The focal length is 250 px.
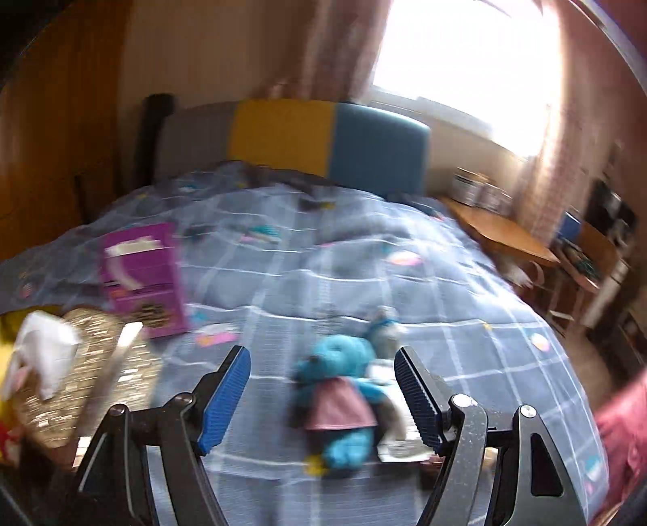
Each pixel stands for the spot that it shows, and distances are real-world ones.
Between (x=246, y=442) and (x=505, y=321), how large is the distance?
1.633ft

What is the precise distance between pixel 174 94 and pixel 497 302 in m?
1.544

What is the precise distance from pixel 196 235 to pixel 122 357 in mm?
387

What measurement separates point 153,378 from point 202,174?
0.736 metres

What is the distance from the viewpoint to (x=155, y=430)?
55mm

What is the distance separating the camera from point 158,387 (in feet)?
0.751

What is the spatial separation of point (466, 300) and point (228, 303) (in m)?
0.425

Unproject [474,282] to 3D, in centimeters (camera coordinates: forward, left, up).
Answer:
(53.0, -37.8, 0.1)

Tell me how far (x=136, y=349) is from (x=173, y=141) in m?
0.988

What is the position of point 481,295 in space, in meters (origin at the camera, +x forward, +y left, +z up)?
(0.471, -0.355, -0.027)

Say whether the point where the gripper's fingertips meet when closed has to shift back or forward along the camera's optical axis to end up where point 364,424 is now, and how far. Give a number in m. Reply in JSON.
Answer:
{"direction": "forward", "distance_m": 0.086}

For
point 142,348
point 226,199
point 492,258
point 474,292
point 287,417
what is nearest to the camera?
point 142,348

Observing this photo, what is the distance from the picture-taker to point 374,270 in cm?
46.0

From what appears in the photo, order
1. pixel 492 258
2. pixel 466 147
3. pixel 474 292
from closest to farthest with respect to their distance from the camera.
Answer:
pixel 474 292
pixel 492 258
pixel 466 147

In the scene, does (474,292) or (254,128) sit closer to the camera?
(474,292)

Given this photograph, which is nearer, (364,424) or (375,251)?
(364,424)

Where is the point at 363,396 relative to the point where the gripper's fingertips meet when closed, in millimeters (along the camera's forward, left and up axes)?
(104, -42, -80)

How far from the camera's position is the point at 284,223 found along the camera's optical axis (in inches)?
24.17

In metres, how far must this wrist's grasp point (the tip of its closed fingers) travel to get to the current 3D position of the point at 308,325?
0.225

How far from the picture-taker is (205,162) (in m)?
0.808

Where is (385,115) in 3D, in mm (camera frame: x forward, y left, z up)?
(759, -241, 627)

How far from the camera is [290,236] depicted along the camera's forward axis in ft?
1.901

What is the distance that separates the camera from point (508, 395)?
270 mm

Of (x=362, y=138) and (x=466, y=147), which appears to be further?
(x=466, y=147)

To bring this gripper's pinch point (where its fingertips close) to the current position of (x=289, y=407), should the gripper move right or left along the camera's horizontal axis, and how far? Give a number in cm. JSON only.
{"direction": "left", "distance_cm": 3.6}

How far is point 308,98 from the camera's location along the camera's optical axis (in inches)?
33.35

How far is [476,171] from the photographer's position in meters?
1.044
